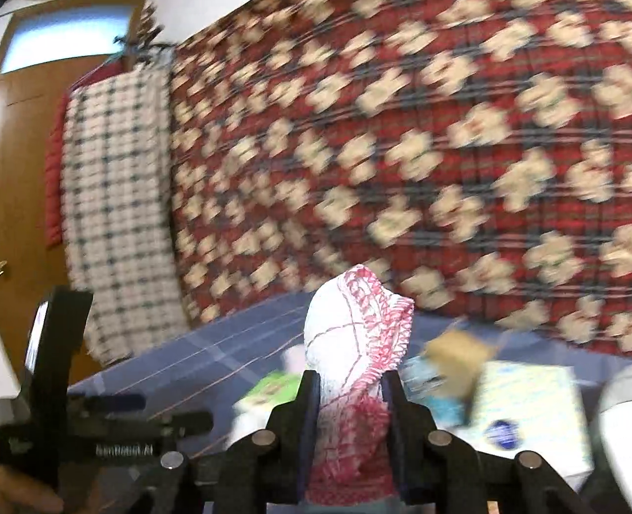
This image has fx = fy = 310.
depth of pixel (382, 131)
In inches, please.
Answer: 17.1
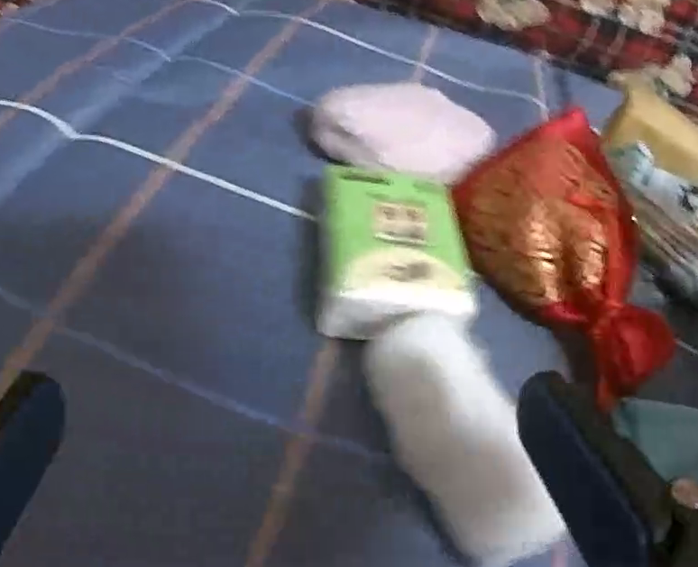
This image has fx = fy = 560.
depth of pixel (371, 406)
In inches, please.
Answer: 6.9
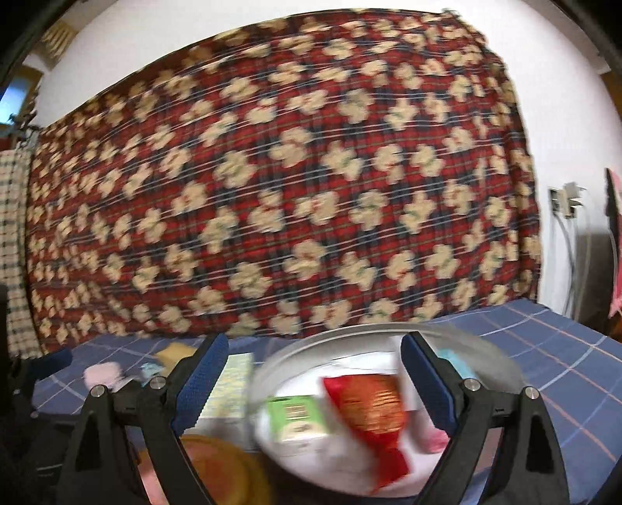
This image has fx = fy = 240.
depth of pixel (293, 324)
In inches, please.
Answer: 18.4
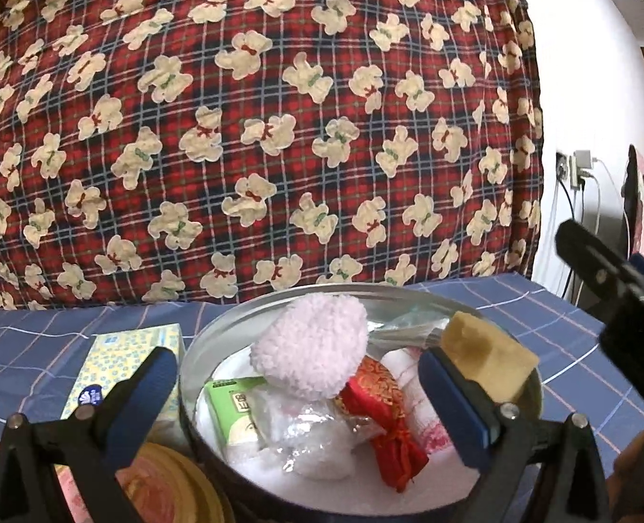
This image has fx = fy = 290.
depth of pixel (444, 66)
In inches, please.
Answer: 15.9
